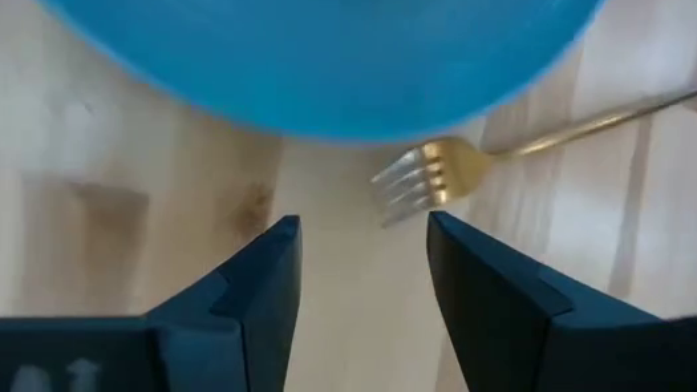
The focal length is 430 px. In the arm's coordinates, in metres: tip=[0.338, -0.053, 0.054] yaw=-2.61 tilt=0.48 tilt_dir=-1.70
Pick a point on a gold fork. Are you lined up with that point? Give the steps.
Gold fork: at (438, 172)
Where the gripper would land: (301, 210)
Error right in the picture ≈ 0.060 m
Error up in the picture ≈ 0.015 m
Picture right, in the arm's axes = (cos(yaw), sin(yaw)) = (cos(-2.61), sin(-2.61)) = (-0.862, -0.507)
Picture up, in the arm's axes = (-sin(yaw), cos(yaw)) = (0.507, -0.862)
Move = error right × picture right + error up × picture up = 0.060 × (-0.862, -0.507) + 0.015 × (0.507, -0.862) = (-0.044, -0.043) m
New position = tip + move = (0.338, -0.053) + (-0.044, -0.043) = (0.294, -0.096) m
Length of the move = √((-0.044)² + (-0.043)²) = 0.062 m
Lined up (within 0.02 m)? 0.062 ≥ 0.02, so no
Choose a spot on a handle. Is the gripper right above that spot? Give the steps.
Handle: at (612, 118)
Where the gripper would land: (301, 210)
Error right in the picture ≈ 0.157 m
Error up in the picture ≈ 0.041 m
Picture right, in the arm's axes = (cos(yaw), sin(yaw)) = (cos(-2.61), sin(-2.61)) = (-0.862, -0.507)
Picture up, in the arm's axes = (-sin(yaw), cos(yaw)) = (0.507, -0.862)
Move = error right × picture right + error up × picture up = 0.157 × (-0.862, -0.507) + 0.041 × (0.507, -0.862) = (-0.115, -0.115) m
New position = tip + move = (0.338, -0.053) + (-0.115, -0.115) = (0.223, -0.168) m
Length of the move = √((-0.115)² + (-0.115)²) = 0.163 m
Lined up (within 0.02 m)? 0.163 ≥ 0.02, so no
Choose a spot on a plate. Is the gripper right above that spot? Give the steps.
Plate: at (332, 31)
Where the gripper would land: (301, 210)
Error right in the picture ≈ 0.009 m
Error up in the picture ≈ 0.069 m
Picture right, in the arm's axes = (cos(yaw), sin(yaw)) = (cos(-2.61), sin(-2.61)) = (-0.862, -0.507)
Picture up, in the arm's axes = (-sin(yaw), cos(yaw)) = (0.507, -0.862)
Move = error right × picture right + error up × picture up = 0.009 × (-0.862, -0.507) + 0.069 × (0.507, -0.862) = (0.027, -0.064) m
New position = tip + move = (0.338, -0.053) + (0.027, -0.064) = (0.365, -0.117) m
Length of the move = √(0.027² + (-0.064)²) = 0.069 m
Lined up (within 0.02 m)? 0.069 ≥ 0.02, so no
